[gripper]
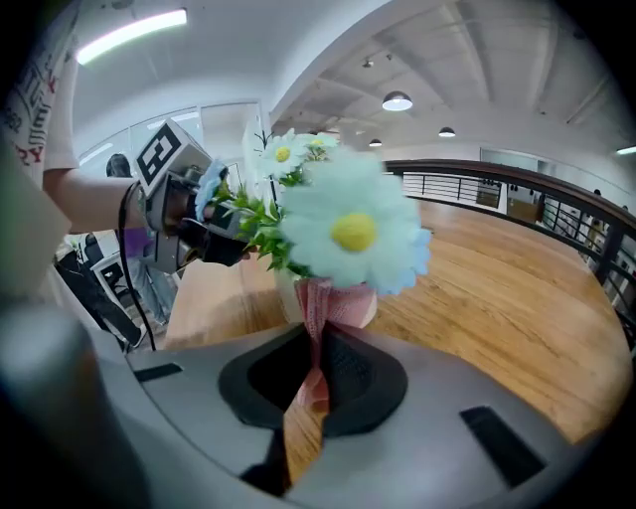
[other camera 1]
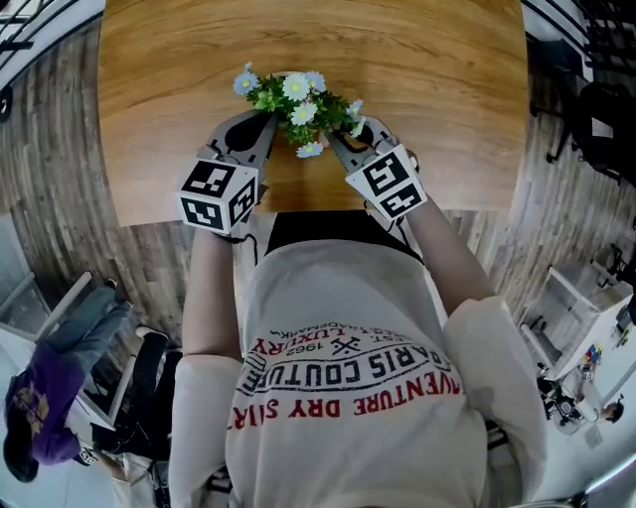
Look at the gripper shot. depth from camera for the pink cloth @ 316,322 75 mm.
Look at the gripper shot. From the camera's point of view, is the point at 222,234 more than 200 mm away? No.
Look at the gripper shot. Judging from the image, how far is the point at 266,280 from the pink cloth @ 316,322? 191 mm.
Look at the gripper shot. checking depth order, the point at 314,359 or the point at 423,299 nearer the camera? The point at 314,359.
